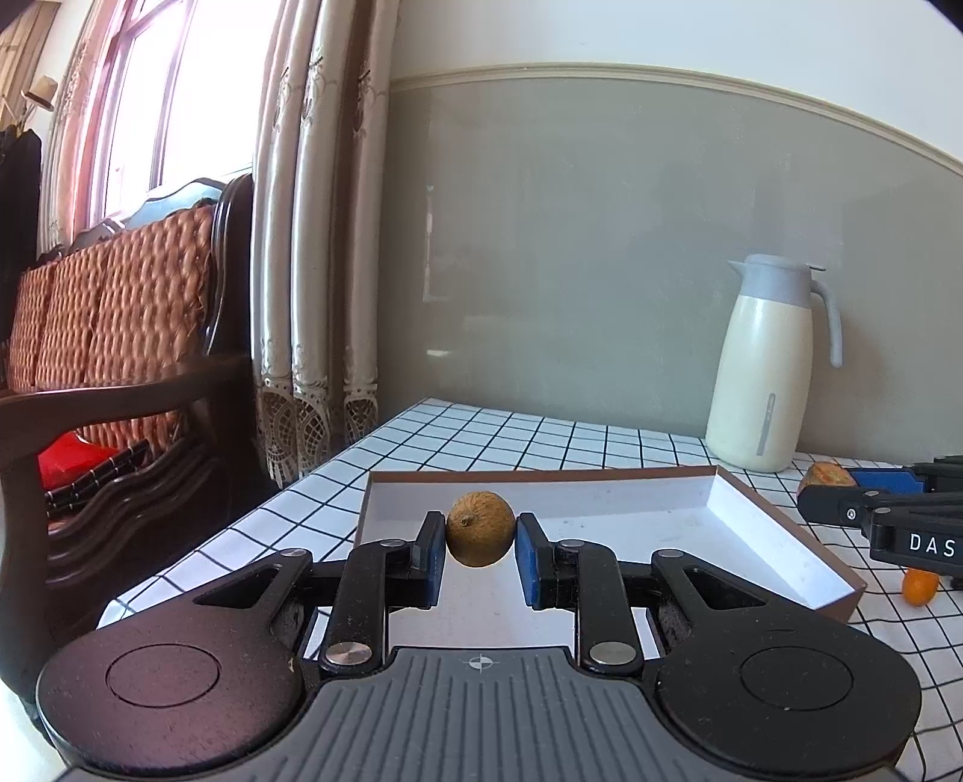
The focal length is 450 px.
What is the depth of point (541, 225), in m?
0.635
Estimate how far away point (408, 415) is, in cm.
64.1
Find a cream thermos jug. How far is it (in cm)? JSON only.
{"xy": [760, 394], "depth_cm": 47.6}
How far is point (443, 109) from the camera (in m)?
0.624
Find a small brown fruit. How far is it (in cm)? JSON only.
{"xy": [479, 527], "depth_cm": 13.5}
